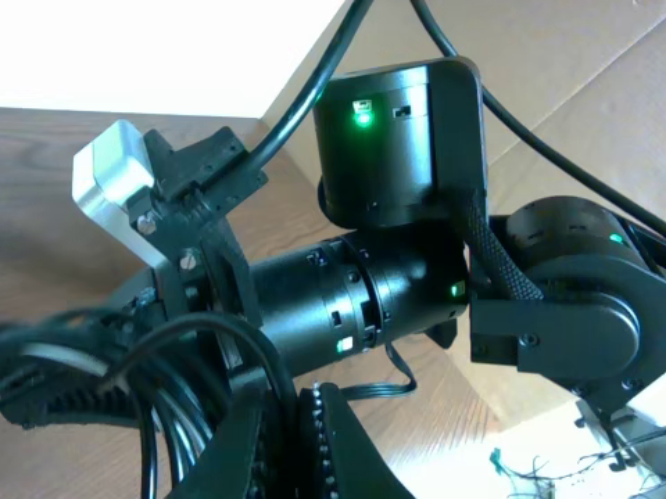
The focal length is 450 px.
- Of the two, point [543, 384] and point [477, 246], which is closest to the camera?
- Comparing how far point [543, 384] and point [477, 246] are from the camera, the nearer is point [477, 246].
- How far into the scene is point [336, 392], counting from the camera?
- The camera sees point [336, 392] at a depth of 88 mm.
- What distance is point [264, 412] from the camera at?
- The picture puts point [264, 412] at a depth of 81 mm.
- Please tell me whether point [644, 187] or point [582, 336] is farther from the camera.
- Between point [644, 187] and point [582, 336], the greater distance from the camera belongs to point [644, 187].
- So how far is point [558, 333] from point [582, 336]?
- The estimated distance from point [582, 336] to point [558, 333] is 8 mm.
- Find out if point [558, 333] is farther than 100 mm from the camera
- Yes
